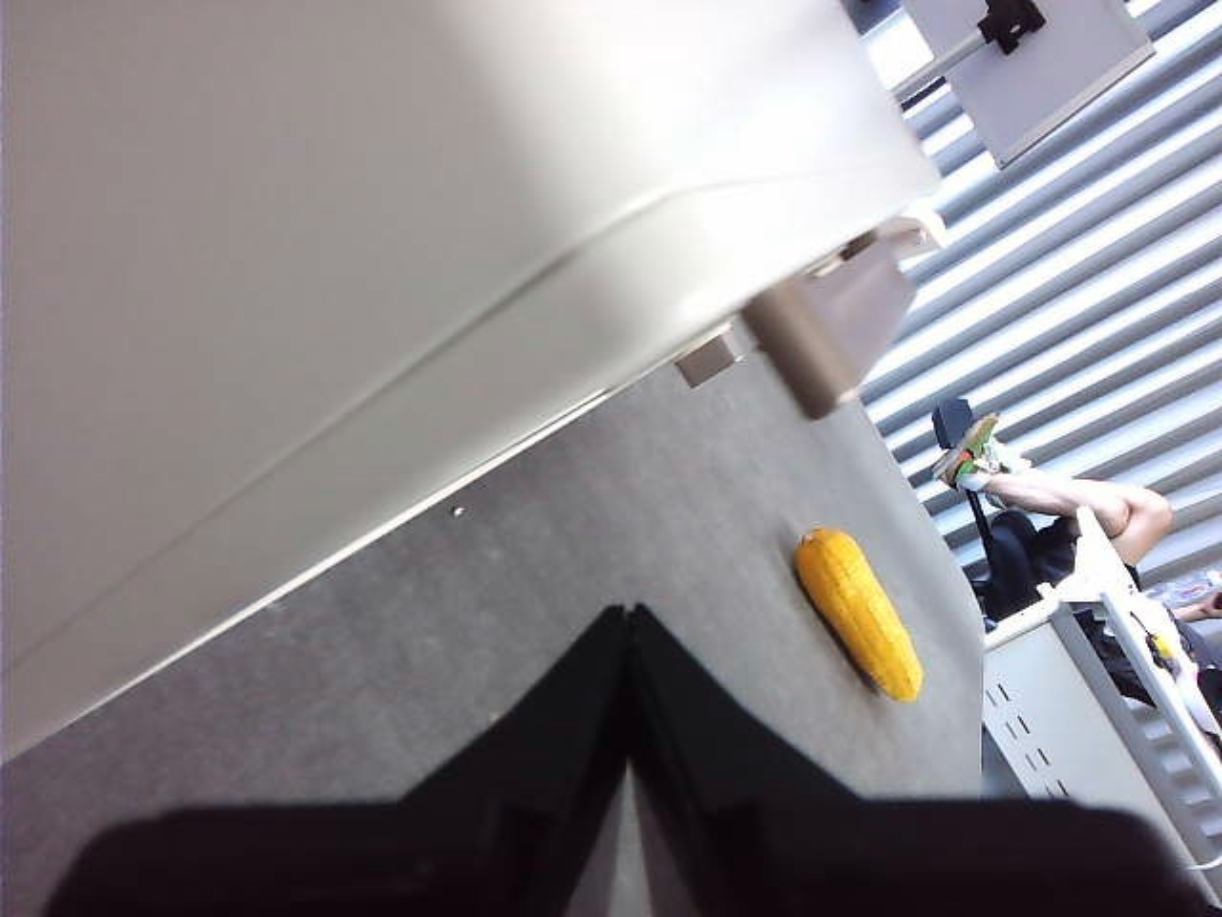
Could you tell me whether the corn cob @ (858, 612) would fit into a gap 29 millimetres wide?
No

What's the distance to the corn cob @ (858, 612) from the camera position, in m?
Roughly 0.578 metres

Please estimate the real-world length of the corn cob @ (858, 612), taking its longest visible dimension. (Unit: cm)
Roughly 13.4 centimetres

